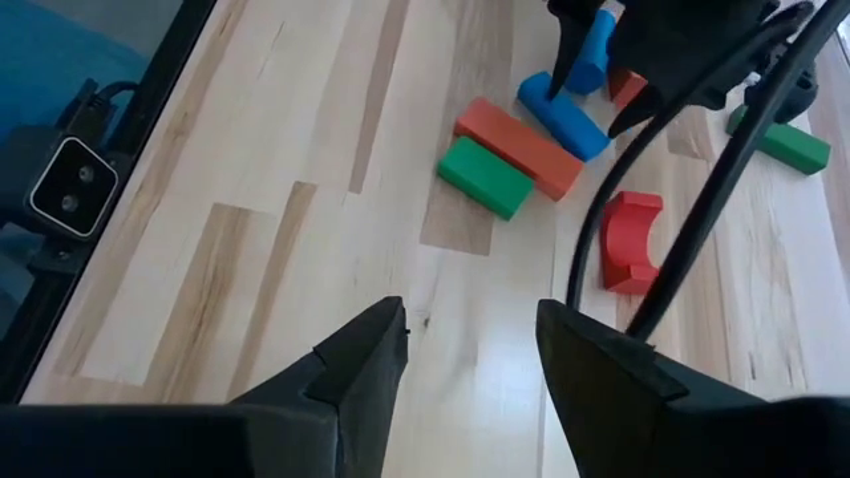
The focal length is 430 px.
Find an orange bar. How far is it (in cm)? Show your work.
Pixel: (485, 124)
Edges: (466, 111), (572, 183)
Size in the image = √((572 - 466)² + (183 - 111)²) = 128 px
Real size ≈ 8.7 cm
Depth = focal length · real size / size in the image = 430 · 8.7 / 128 = 29.2 cm
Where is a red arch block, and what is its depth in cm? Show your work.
Pixel: (632, 210)
Edges: (625, 292), (633, 193)
Size in the image = √((633 - 625)² + (292 - 193)²) = 99 px
Real size ≈ 6.4 cm
Depth = focal length · real size / size in the image = 430 · 6.4 / 99 = 27.8 cm
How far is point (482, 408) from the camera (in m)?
0.244
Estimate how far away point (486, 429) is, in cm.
24.0
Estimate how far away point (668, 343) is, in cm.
27.3
